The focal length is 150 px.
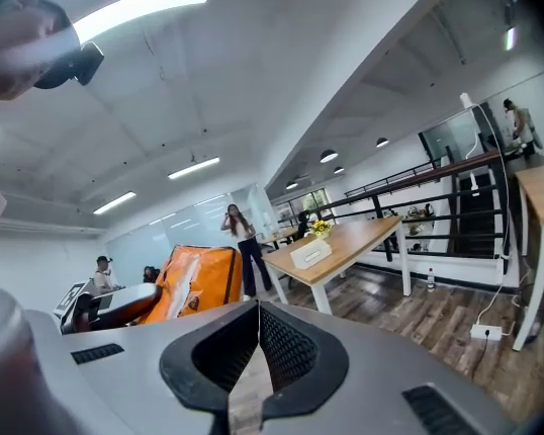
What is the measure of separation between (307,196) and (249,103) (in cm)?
505.8

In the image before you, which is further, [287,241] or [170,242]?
[170,242]

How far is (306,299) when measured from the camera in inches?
69.64

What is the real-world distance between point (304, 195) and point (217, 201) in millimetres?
4339

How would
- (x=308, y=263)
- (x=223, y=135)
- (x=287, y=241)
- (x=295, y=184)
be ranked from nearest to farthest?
(x=308, y=263) < (x=287, y=241) < (x=223, y=135) < (x=295, y=184)

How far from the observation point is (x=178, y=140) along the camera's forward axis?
2.937 m

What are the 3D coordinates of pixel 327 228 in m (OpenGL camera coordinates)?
(0.505, -0.094, -1.365)

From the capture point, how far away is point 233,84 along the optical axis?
7.259 feet

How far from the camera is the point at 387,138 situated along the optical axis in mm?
4459

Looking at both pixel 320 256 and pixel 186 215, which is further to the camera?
pixel 186 215

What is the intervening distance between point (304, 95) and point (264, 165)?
7.674ft

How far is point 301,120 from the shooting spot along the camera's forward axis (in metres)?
2.040

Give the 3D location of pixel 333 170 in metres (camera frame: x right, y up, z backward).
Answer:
(2.891, 2.222, -6.895)

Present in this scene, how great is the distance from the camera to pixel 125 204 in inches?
128.58

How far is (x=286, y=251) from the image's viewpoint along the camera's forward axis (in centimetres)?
146.0

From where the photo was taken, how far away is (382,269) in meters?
1.599

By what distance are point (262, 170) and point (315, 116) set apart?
2.608 meters

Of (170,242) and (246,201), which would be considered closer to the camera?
(170,242)

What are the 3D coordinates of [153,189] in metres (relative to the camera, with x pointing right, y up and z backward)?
(-3.260, 0.814, -3.496)

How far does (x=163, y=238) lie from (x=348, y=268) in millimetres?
4315

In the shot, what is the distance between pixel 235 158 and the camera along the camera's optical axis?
13.703 feet

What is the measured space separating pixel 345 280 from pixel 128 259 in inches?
200.18

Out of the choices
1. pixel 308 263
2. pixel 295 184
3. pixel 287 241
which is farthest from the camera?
pixel 295 184
